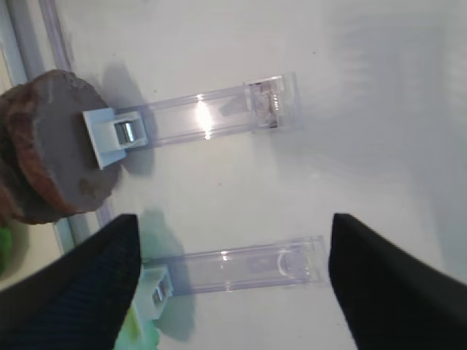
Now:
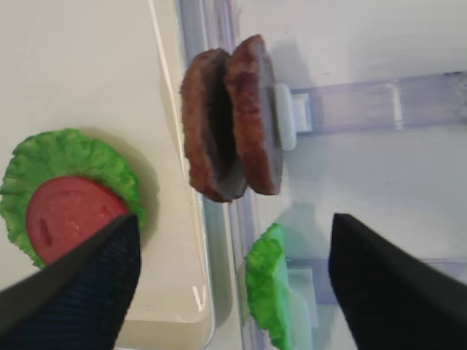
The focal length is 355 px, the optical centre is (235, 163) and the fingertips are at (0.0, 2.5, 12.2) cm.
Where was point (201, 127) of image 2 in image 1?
out of view
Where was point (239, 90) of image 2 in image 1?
[14, 130]
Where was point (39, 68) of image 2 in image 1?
out of view
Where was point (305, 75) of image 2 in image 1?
[138, 93]
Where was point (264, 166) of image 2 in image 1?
[54, 192]
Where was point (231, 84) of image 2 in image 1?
[9, 124]
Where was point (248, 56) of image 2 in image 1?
[28, 96]
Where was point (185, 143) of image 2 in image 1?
out of view
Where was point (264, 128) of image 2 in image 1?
[41, 160]
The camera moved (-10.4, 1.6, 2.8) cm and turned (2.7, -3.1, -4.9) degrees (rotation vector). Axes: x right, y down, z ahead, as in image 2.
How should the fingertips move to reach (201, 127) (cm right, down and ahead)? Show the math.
In image 1: out of view, so can't triangulate
Estimated depth ~ 17.4 cm
Right of the camera = (x - centre x) * depth / focal length = (201 - 235) * 17.4 / 355 = -1.7 cm
Down from the camera = (y - centre y) * depth / focal length = (127 - 163) * 17.4 / 355 = -1.8 cm
Offset = (right, down, depth) - fingertips = (-1.7, -1.8, 17.4) - (0.0, 2.5, 12.2) = (-1.7, -4.3, 5.2) cm
Would closing now pinch that exact spot? no
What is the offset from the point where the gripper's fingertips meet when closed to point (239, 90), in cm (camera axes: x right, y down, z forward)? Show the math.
In image 1: (14, 130)
Lens distortion: small
Without the rotation = (14, 130) rotated by (-2.7, 3.1, 4.9) degrees = (43, 130)
Disparity in x = 43 - 239 = -196 px
Pixels from centre = 43 - 235 = -192 px
Depth = (focal length * move right - pixels from centre * move ahead) / disparity = (355 * (-10.4) - (-192) * 2.8) / (-196) = (-3692 - (-537.6)) / (-196) = -3154.4 / (-196) = 16.1 cm
Right of the camera = (x - centre x) * depth / focal length = (239 - 235) * 16.1 / 355 = 0.2 cm
Down from the camera = (y - centre y) * depth / focal length = (90 - 163) * 16.1 / 355 = -3.3 cm
Offset = (right, down, depth) - fingertips = (0.2, -3.3, 16.1) - (0.0, 2.5, 12.2) = (0.2, -5.8, 3.9) cm
Would closing now pinch that exact spot? no
